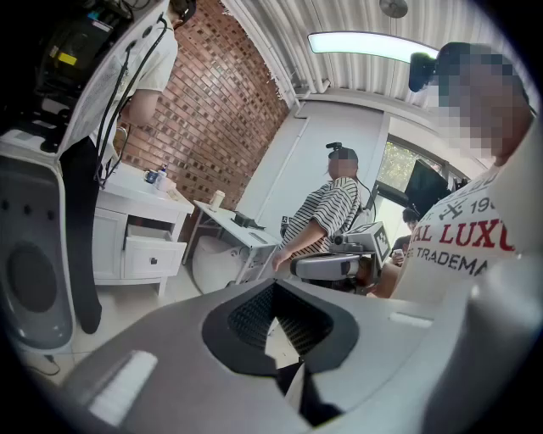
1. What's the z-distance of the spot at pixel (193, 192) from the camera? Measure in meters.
Around 1.21 m
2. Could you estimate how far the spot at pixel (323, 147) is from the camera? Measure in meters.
Around 1.46 m
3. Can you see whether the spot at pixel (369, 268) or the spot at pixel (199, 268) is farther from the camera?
The spot at pixel (199, 268)
